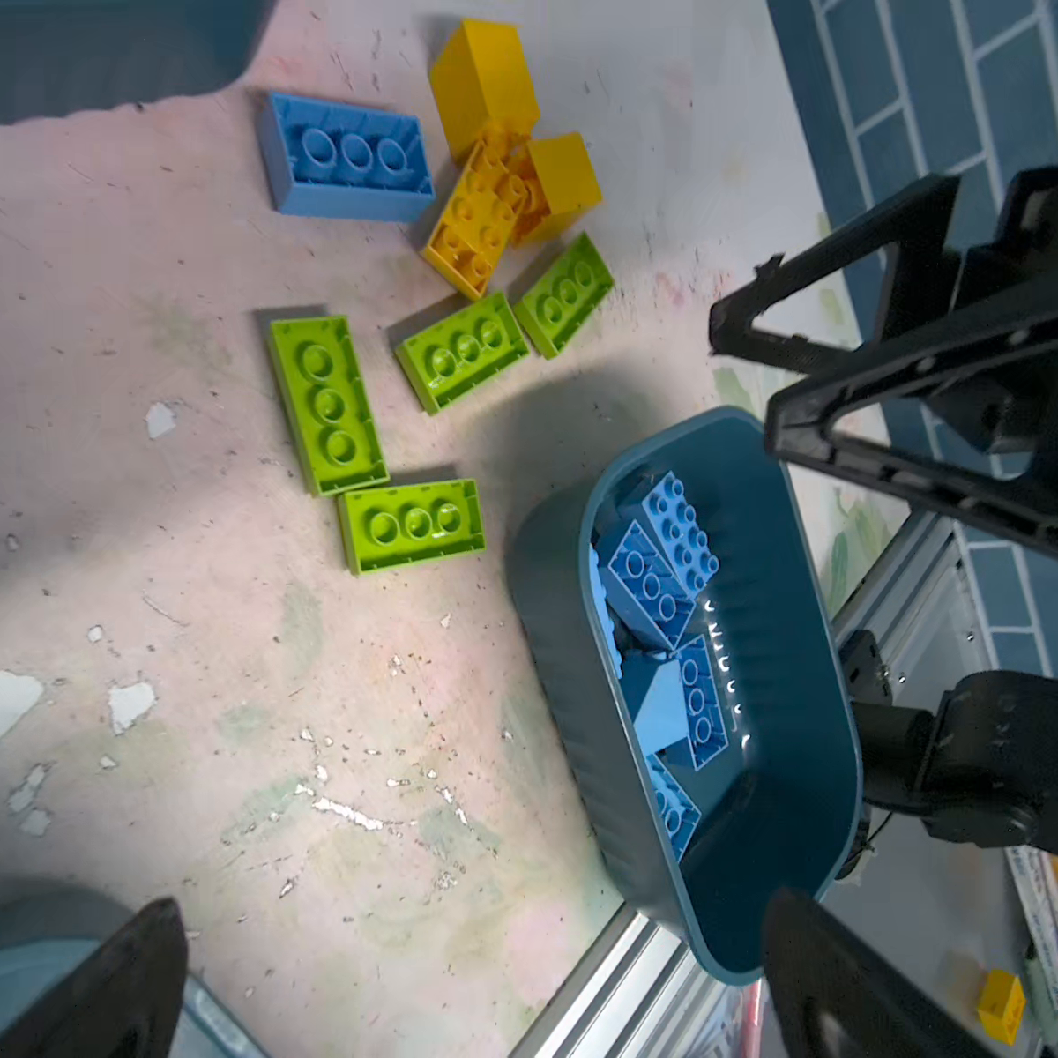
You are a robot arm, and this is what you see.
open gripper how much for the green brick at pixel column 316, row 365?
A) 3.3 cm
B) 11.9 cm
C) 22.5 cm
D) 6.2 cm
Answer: A
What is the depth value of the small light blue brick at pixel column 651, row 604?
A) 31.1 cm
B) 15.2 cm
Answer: A
